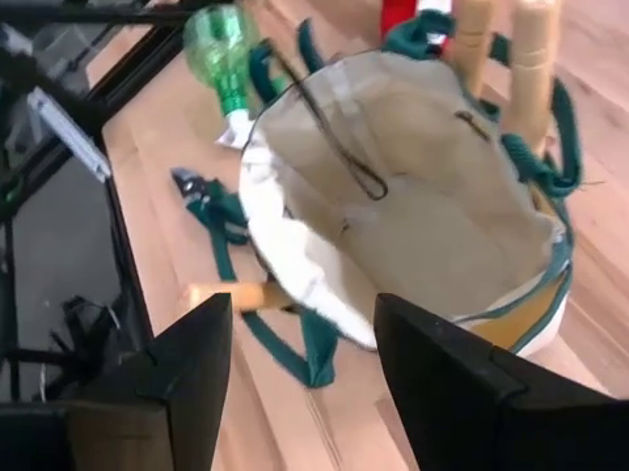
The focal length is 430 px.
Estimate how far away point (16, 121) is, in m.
2.856
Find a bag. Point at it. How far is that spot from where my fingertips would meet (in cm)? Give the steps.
Where the fingertips would meet: at (311, 307), depth ≈ 10.9 cm
Bag: at (402, 204), depth ≈ 36.1 cm
Ahead = object depth − fingertip depth = 36.1 − 10.9 = 25.2 cm
Right of the fingertips ≈ 10.2 cm
Down from the fingertips ≈ -4.5 cm
Distance = √(ahead² + right² + down²) = √(25.2² + 10.2² + (-4.5)²) = 27.6 cm
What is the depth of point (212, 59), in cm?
47.8
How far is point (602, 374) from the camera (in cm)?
25.7
